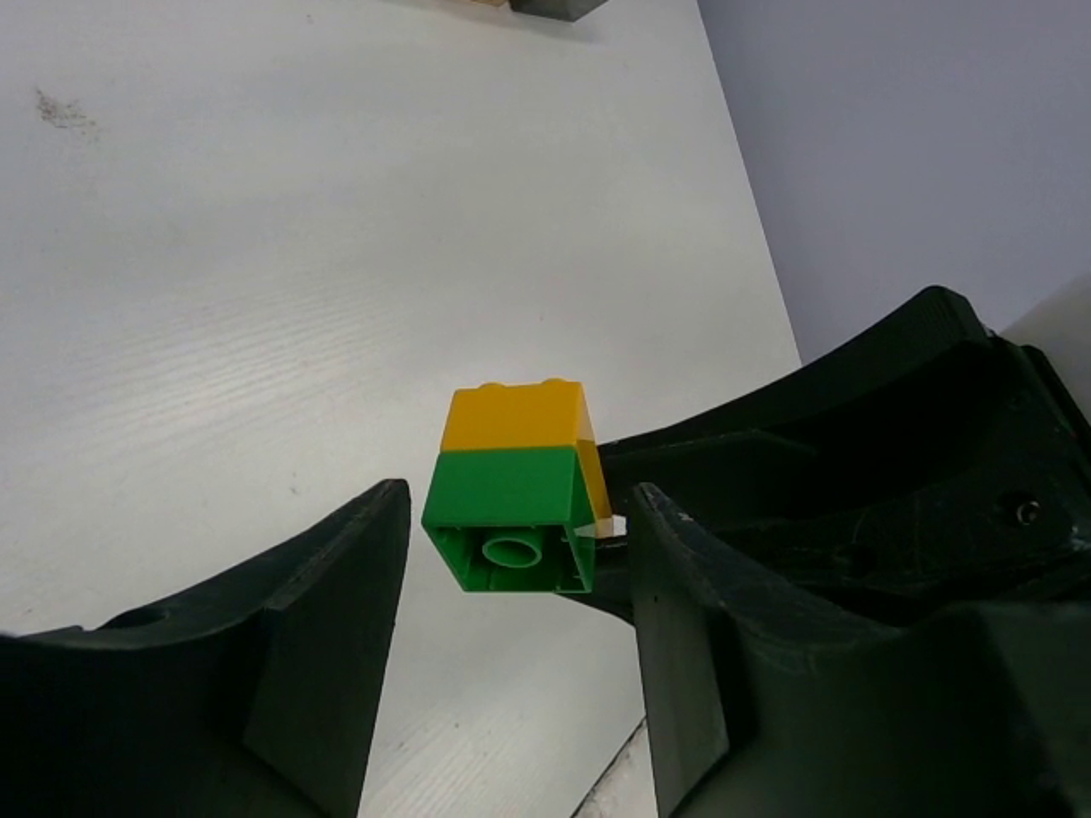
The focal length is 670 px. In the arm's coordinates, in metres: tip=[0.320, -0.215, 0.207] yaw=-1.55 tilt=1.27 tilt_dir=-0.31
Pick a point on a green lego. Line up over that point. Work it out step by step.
Green lego: pixel (512, 512)
Going straight down, the gripper lands at: (514, 495)
Error right in the image: about -0.010 m
Error up in the image: about -0.006 m
Image right, in the arm's axes = (cos(yaw), sin(yaw)) = (cos(-1.55), sin(-1.55)) = (0.021, -1.000)
Image up, in the arm's axes = (-sin(yaw), cos(yaw)) = (1.000, 0.021)
Move = error right * image right + error up * image up = -0.010 * (0.021, -1.000) + (-0.006) * (1.000, 0.021) = (-0.006, 0.010) m
Goal = tip + move = (0.320, -0.215) + (-0.006, 0.010) = (0.314, -0.205) m
Distance to move = sqrt((-0.006)^2 + 0.010^2) = 0.012 m
Lined up already (within 0.02 m)? 0.012 < 0.02, so yes
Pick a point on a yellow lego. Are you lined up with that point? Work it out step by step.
Yellow lego: pixel (517, 414)
Going straight down, the gripper lands at: (514, 495)
Error right in the image: about -0.003 m
Error up in the image: about 0.018 m
Image right, in the arm's axes = (cos(yaw), sin(yaw)) = (cos(-1.55), sin(-1.55)) = (0.021, -1.000)
Image up, in the arm's axes = (-sin(yaw), cos(yaw)) = (1.000, 0.021)
Move = error right * image right + error up * image up = -0.003 * (0.021, -1.000) + 0.018 * (1.000, 0.021) = (0.018, 0.003) m
Goal = tip + move = (0.320, -0.215) + (0.018, 0.003) = (0.338, -0.212) m
Distance to move = sqrt(0.018^2 + 0.003^2) = 0.018 m
Lined up (within 0.02 m)? 0.018 < 0.02, so yes
